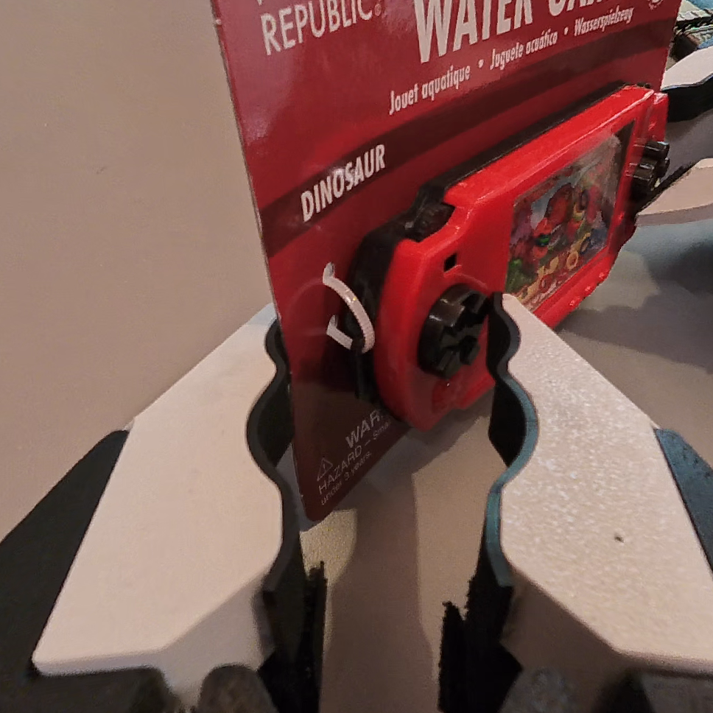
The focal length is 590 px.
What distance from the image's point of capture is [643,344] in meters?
0.254

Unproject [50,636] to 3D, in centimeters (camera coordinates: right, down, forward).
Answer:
(-3.2, 3.0, 6.5)

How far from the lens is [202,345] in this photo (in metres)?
0.190

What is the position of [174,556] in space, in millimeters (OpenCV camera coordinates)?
(-22, 24, 74)

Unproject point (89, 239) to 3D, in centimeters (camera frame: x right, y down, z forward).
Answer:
(-8.5, -3.8, 19.8)

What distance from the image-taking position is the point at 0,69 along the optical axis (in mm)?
223

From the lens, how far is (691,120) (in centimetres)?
23.4

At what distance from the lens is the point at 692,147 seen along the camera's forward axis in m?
0.247

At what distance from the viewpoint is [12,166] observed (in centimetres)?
20.3

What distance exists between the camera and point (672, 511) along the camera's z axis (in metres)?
0.075

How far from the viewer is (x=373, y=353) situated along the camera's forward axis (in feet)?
0.447

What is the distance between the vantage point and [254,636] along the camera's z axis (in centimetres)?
7.1
